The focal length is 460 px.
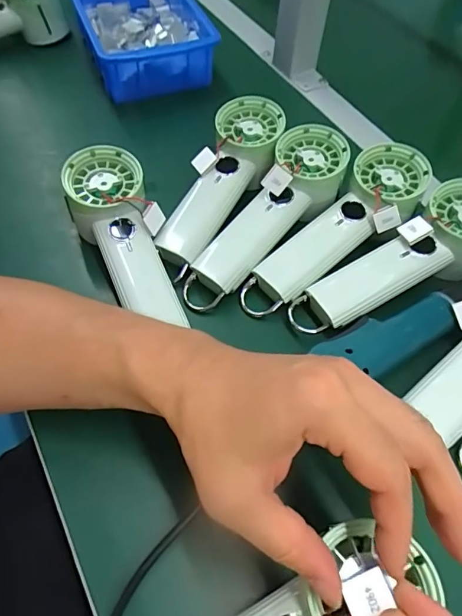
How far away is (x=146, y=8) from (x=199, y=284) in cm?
43.5

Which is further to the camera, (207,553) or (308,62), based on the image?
(308,62)

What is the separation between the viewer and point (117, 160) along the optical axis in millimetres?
372

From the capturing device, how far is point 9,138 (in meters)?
0.570

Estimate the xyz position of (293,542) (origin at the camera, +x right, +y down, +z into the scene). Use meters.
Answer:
(0.027, 0.102, 0.201)

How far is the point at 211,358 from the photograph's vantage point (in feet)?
0.782

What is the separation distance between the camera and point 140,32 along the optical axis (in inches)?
21.11

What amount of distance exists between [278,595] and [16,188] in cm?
57.8

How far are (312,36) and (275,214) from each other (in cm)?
27.8

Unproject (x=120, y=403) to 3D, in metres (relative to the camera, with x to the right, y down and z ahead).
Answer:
(-0.063, 0.054, 0.259)

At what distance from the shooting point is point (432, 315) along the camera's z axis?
1.123ft

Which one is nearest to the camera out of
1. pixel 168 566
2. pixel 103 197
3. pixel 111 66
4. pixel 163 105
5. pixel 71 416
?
pixel 168 566

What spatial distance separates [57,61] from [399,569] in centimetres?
63.6

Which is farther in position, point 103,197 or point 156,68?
point 156,68

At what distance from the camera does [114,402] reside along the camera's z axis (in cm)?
26.1

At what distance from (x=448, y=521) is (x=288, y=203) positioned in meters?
0.257

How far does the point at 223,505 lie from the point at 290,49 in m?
0.522

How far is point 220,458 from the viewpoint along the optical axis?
7.95 inches

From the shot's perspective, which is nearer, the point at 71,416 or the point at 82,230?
the point at 71,416

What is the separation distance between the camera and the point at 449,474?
211 millimetres

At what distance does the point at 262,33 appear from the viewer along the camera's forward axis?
80.3cm

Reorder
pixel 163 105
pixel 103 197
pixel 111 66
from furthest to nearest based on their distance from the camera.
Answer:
1. pixel 163 105
2. pixel 111 66
3. pixel 103 197

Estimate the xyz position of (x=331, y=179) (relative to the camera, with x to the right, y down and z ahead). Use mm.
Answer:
(86, -110, 386)
